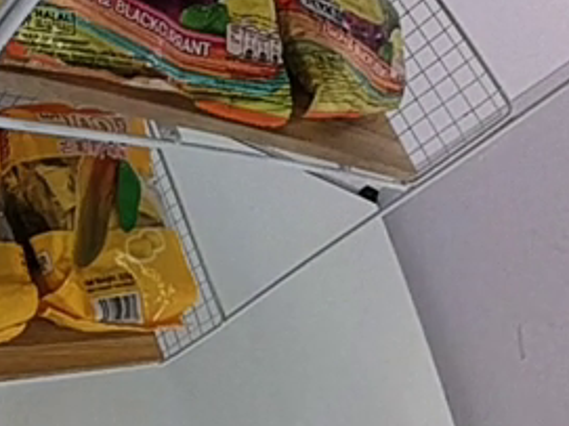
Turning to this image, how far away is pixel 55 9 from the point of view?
19.6 centimetres

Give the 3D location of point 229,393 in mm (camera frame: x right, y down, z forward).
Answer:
(-44, 150, 580)

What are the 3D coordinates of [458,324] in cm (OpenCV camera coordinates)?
(23.8, 14.6, 94.6)

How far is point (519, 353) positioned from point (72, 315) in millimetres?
644

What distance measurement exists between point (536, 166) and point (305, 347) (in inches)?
17.33

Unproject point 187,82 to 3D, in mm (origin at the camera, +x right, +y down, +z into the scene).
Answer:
(-32, -44, 240)

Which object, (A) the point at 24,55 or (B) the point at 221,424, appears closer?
(A) the point at 24,55

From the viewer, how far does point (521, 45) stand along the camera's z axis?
34.73 inches

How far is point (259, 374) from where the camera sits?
62.4 centimetres

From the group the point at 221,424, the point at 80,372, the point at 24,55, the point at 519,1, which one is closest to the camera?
the point at 24,55

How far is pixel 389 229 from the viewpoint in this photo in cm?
105.8

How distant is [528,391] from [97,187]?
2.087 feet

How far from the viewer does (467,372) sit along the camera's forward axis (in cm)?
91.8

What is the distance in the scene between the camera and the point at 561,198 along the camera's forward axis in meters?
0.90

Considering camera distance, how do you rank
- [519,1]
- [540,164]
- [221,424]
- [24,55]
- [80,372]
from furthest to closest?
[540,164] → [519,1] → [221,424] → [80,372] → [24,55]

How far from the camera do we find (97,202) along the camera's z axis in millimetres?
460

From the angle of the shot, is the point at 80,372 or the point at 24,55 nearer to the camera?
the point at 24,55

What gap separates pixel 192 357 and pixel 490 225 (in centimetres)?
53.3

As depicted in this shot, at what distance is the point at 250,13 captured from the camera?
26.0 centimetres

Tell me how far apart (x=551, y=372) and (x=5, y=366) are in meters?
0.68

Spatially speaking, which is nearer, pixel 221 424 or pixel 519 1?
pixel 221 424

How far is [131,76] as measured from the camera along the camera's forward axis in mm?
223

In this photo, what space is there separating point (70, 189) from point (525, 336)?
0.65m
